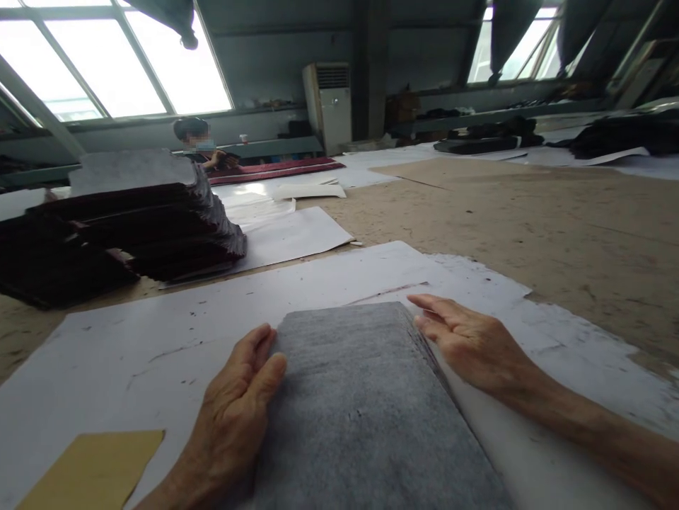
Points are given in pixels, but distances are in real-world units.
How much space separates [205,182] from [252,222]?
0.907 feet

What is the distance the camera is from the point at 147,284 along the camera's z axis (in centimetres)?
39.6

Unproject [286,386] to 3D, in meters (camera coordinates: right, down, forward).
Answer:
(-0.050, 0.161, 0.206)

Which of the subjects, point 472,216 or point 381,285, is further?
point 472,216

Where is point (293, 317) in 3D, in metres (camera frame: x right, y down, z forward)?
(-0.062, 0.110, 0.299)

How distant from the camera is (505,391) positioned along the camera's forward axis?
0.17 metres

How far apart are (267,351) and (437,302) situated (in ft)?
0.61

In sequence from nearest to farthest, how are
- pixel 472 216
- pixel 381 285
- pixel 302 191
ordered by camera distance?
pixel 381 285 < pixel 472 216 < pixel 302 191

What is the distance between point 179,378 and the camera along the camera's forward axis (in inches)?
9.07

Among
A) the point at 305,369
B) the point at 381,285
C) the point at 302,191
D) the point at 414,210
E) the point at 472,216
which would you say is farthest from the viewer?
the point at 302,191

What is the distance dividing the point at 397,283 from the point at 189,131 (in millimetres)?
1606

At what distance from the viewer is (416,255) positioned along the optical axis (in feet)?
1.35

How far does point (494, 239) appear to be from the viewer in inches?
17.23

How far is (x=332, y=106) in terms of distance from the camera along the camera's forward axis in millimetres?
3467

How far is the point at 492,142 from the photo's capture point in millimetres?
1167

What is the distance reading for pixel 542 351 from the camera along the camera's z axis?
238mm

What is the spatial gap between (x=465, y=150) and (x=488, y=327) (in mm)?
1312

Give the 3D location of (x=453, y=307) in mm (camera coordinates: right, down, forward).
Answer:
(104, 64, 218)

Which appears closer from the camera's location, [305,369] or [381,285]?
[305,369]

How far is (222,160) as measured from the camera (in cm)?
135.1

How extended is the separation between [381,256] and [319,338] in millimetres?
222

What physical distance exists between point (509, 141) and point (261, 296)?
146.7 cm

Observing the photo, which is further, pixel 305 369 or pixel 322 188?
pixel 322 188
